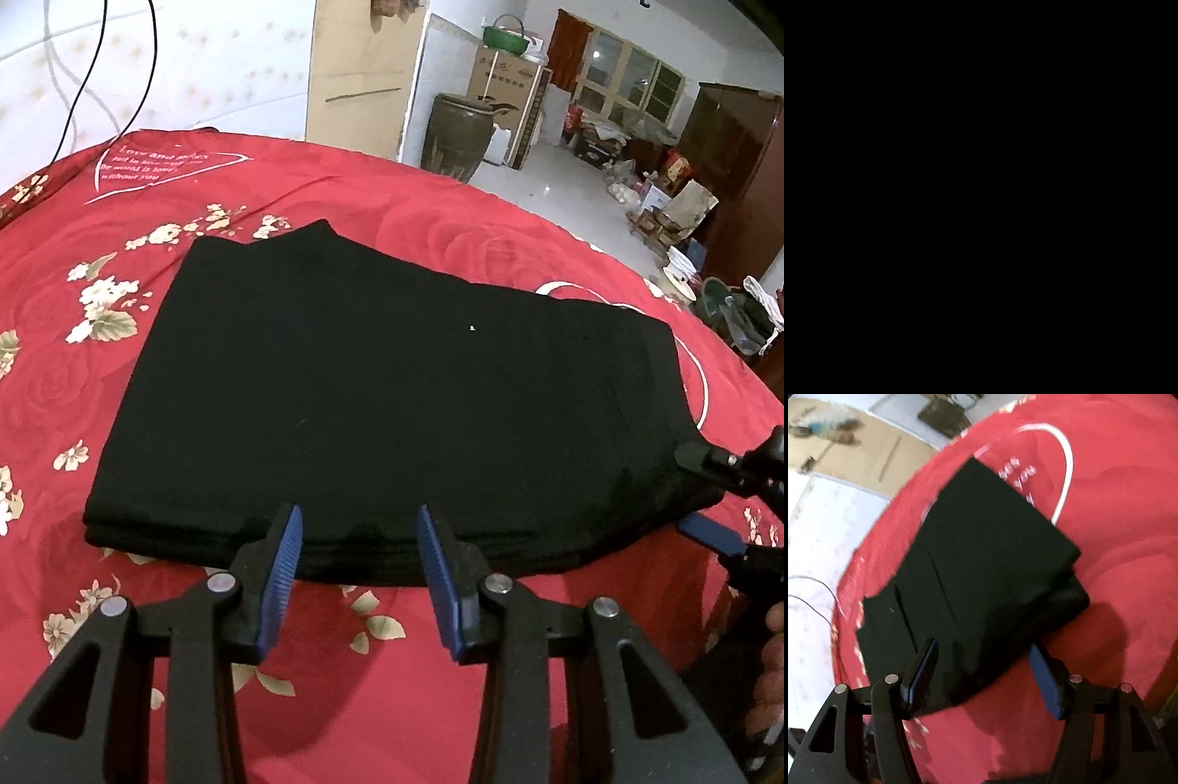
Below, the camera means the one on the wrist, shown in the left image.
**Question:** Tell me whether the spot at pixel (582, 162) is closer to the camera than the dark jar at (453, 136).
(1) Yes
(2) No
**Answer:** (2)

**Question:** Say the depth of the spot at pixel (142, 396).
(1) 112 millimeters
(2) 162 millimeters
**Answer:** (2)

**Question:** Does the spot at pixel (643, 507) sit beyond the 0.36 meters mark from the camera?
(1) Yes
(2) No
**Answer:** (2)

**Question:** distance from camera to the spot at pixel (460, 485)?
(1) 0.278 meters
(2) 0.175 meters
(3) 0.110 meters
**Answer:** (2)

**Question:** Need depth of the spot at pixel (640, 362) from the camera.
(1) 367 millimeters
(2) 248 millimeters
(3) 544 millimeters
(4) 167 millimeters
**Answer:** (2)

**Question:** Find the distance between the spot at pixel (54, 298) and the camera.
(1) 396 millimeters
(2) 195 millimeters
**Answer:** (2)

